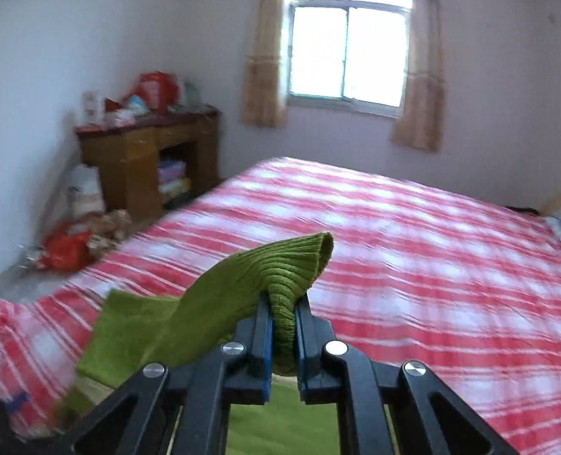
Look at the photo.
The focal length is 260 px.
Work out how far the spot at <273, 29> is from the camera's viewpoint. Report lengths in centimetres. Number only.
162.0
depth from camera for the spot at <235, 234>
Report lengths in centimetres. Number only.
60.1
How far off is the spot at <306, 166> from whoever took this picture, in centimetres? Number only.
123.6
